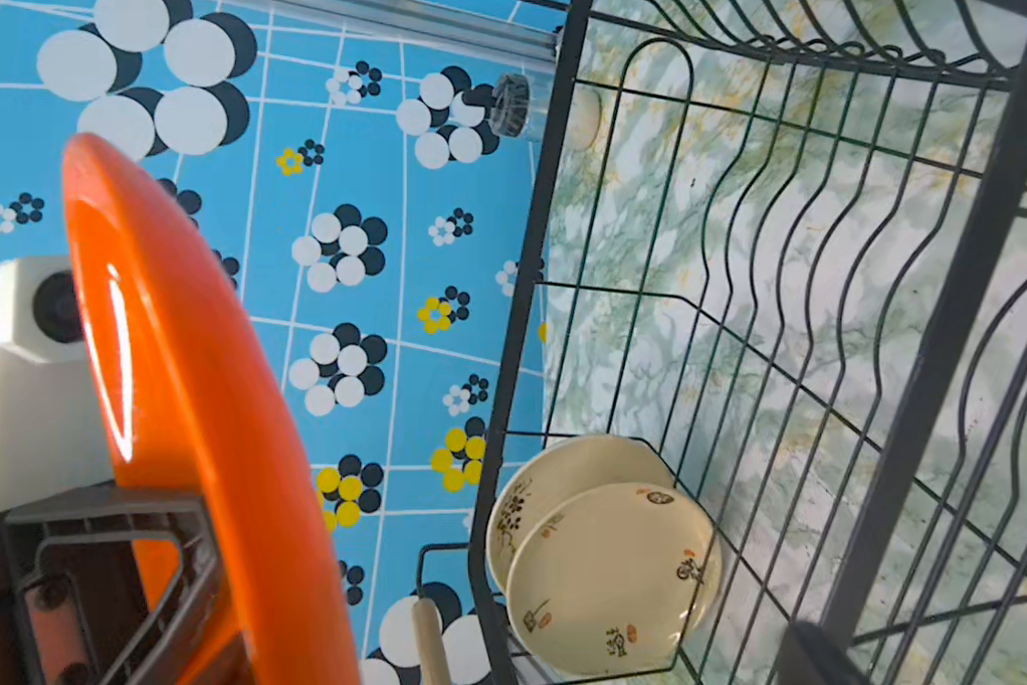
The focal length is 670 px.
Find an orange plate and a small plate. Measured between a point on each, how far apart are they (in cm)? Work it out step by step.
Orange plate: at (190, 395), depth ≈ 8.3 cm
Small plate: at (612, 571), depth ≈ 48.3 cm
Offset in the image plane ≈ 21.2 cm
Depth offset = 48.3 − 8.3 = 40.0 cm
Straight-line distance = √(offset in the image plane² + depth offset²) = √(21.2² + 40.0²) = 45.3 cm
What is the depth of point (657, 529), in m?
0.473
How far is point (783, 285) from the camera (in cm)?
44.8
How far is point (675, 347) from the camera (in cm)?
56.3
